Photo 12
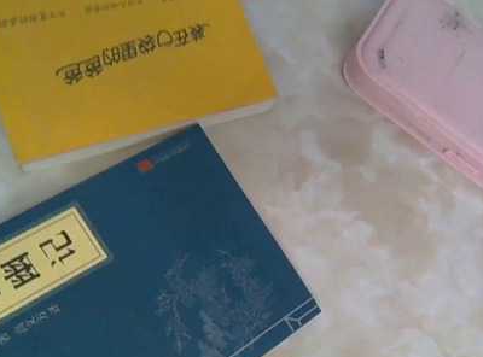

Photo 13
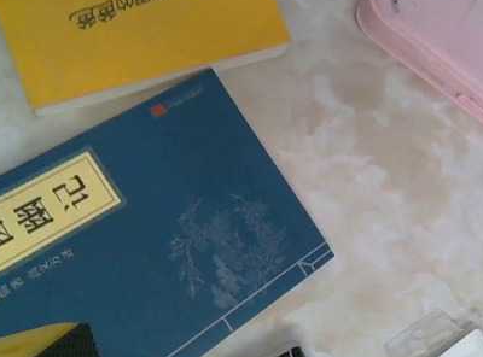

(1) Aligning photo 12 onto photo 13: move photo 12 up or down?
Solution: Up
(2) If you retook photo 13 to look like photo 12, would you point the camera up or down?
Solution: Up
